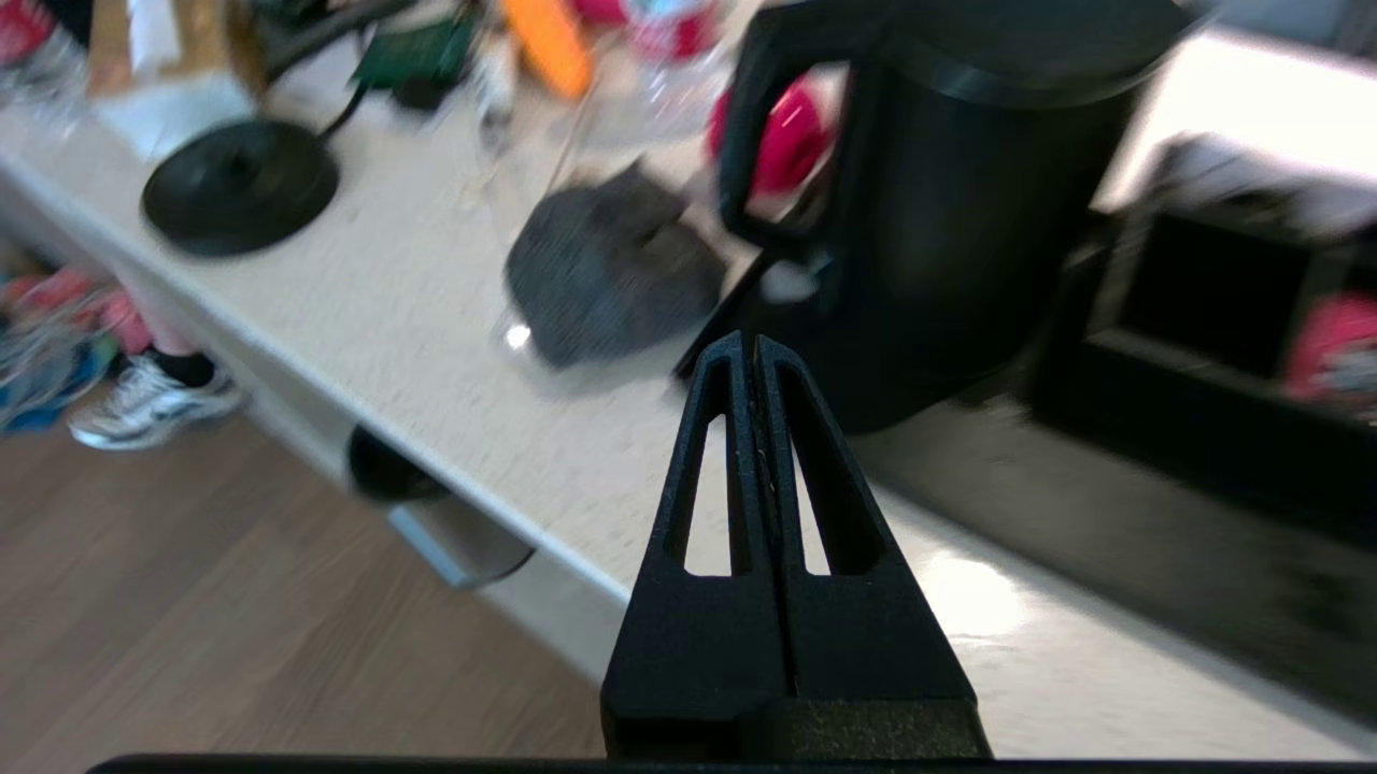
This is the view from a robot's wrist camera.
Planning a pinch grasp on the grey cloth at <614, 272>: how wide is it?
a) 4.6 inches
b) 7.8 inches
a
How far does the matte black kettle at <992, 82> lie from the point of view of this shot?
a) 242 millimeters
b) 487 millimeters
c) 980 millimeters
a
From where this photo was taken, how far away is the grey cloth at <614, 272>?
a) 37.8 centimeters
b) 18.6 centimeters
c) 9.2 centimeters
a
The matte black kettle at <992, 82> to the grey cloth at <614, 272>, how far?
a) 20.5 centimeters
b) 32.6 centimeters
a
